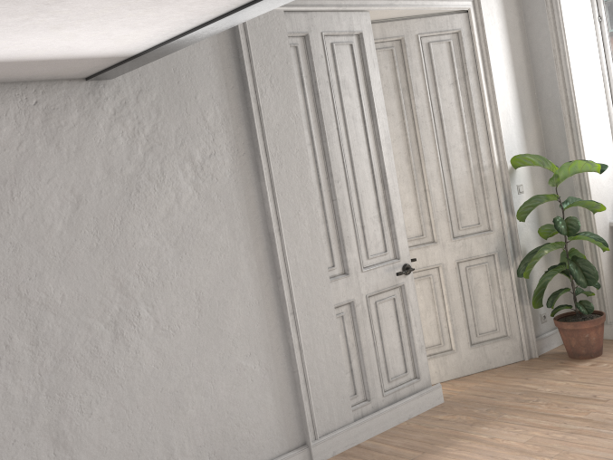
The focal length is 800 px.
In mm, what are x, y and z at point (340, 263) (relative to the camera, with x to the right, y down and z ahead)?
(221, 222, 5292)

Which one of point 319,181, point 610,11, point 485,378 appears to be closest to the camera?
point 319,181

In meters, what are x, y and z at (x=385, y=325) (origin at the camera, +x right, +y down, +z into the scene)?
(0.54, 0.65, 5.53)

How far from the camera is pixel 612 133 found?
6738 mm

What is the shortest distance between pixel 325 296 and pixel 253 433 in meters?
0.96

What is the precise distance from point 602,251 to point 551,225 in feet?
1.85

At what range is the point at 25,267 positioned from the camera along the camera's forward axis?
156 inches

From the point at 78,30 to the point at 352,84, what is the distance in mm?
2705

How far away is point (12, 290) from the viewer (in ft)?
12.9

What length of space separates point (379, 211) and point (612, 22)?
282 centimetres

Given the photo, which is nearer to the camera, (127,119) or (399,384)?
(127,119)

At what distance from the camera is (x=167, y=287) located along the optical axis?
4448 mm

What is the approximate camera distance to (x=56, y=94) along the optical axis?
13.4 ft

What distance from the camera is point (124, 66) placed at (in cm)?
393

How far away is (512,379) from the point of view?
5.98 meters

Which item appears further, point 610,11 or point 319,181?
point 610,11

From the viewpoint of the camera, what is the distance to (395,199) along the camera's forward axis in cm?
562

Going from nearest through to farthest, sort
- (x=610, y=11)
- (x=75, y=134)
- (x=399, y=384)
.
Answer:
1. (x=75, y=134)
2. (x=399, y=384)
3. (x=610, y=11)

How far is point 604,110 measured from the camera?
6693mm

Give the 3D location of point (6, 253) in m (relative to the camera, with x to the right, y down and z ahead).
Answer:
(-1.44, 0.11, 3.91)

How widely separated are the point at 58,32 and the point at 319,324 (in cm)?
269

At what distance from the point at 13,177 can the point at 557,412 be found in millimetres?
3557

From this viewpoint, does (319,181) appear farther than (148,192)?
Yes
